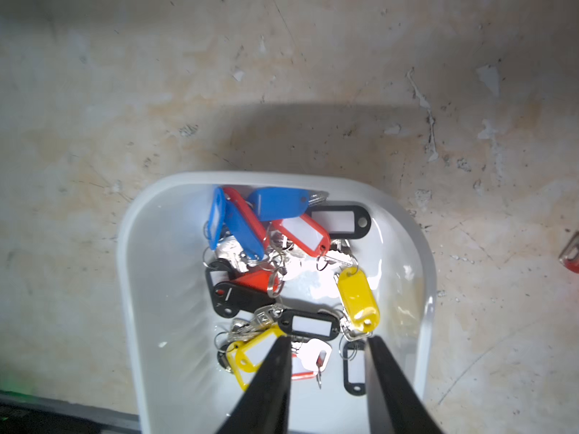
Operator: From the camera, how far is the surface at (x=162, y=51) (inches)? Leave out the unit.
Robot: 7.0
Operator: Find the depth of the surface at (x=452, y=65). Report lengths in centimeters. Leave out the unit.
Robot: 13.6
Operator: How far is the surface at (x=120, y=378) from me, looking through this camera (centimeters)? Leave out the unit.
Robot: 25.9
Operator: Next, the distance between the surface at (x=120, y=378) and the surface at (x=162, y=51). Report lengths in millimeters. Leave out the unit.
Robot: 275
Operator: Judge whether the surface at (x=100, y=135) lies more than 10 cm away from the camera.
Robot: Yes
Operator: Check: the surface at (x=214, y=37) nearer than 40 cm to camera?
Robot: Yes
